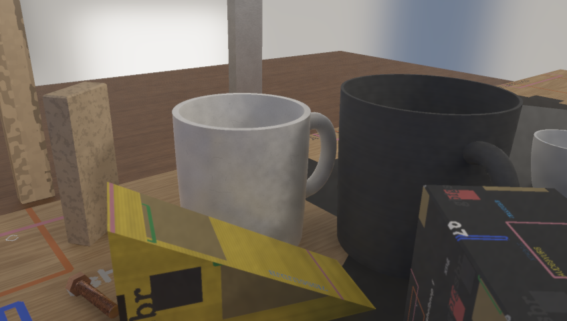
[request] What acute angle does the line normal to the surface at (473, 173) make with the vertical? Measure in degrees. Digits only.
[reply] 88
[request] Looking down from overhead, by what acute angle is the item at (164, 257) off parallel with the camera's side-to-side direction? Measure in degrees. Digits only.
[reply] 20
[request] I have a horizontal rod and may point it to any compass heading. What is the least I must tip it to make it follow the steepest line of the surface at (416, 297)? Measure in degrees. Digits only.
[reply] 90
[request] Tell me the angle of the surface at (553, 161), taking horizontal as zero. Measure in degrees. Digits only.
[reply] 84
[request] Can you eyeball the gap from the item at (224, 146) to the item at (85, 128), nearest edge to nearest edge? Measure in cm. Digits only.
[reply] 4
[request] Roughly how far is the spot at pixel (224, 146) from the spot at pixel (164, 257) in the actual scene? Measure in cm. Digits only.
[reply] 7
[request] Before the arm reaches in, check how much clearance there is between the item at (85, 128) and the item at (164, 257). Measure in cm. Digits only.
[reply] 6
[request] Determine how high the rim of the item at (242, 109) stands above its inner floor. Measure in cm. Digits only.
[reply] 7
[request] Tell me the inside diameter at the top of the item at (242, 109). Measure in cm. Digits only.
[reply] 7
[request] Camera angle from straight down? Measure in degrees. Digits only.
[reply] 68
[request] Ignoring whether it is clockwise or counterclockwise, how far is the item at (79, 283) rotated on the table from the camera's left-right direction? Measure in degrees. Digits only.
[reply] 39
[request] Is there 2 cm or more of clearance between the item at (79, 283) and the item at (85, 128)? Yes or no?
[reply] yes
